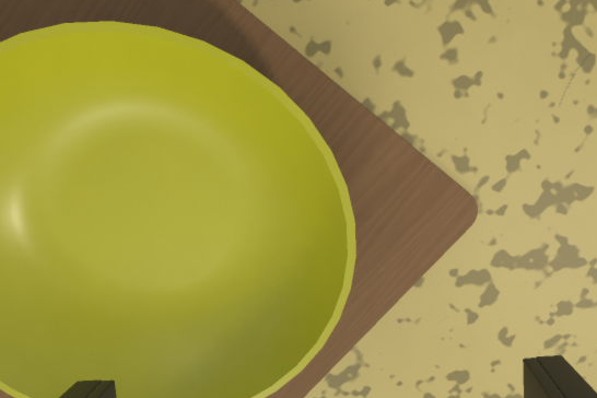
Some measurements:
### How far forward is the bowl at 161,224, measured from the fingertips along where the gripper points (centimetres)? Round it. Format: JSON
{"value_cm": 13}

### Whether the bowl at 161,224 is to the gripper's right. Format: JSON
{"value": false}

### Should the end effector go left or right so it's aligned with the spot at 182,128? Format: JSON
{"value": "left"}

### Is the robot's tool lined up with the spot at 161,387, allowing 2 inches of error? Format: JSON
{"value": false}

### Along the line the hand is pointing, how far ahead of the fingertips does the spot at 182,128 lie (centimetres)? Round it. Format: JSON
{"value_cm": 12}

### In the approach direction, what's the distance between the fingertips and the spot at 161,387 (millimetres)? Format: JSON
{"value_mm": 123}

